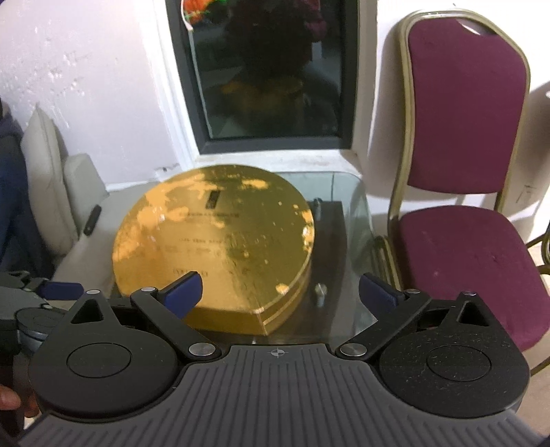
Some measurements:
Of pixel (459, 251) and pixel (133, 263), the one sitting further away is pixel (459, 251).
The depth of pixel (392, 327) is 0.065 m.
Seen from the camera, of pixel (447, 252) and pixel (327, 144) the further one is pixel (327, 144).
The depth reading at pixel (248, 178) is 0.500 m.
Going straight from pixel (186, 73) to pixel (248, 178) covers 0.380 m.
